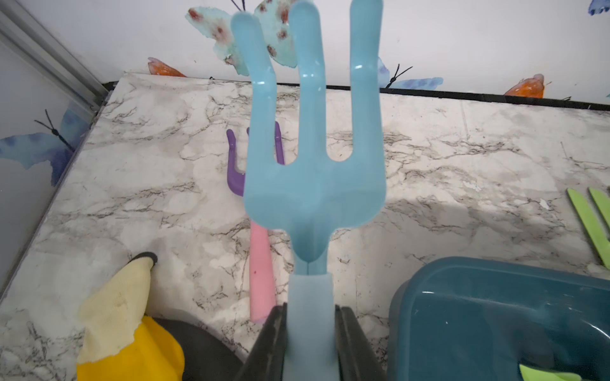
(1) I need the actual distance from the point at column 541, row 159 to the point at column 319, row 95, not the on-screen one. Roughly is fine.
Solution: 34 centimeters
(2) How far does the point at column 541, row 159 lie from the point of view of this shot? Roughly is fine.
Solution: The depth is 28 centimeters.
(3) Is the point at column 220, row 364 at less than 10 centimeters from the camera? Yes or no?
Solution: no
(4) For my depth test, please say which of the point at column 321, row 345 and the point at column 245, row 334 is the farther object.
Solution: That would be the point at column 245, row 334.
